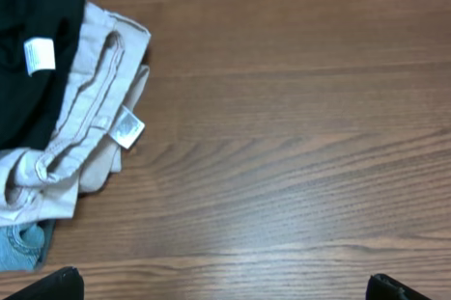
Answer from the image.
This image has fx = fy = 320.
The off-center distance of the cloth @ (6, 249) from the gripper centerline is 19 cm left.
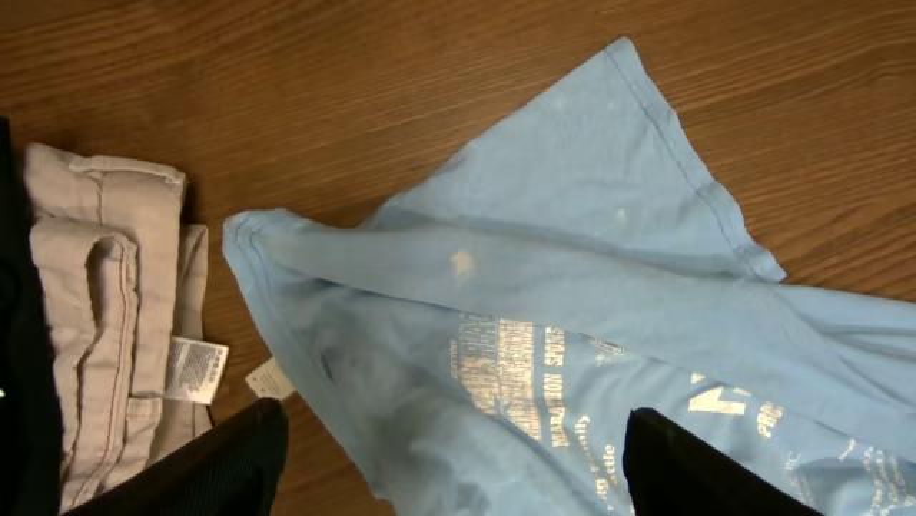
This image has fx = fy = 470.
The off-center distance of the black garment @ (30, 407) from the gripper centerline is 21 cm left.
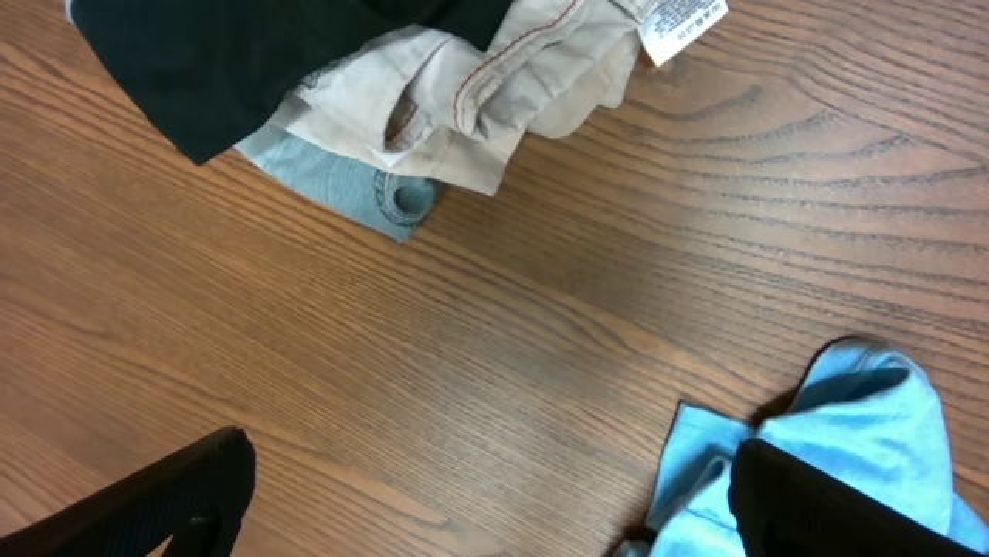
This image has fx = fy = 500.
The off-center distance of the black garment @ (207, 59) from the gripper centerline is 10 cm left.
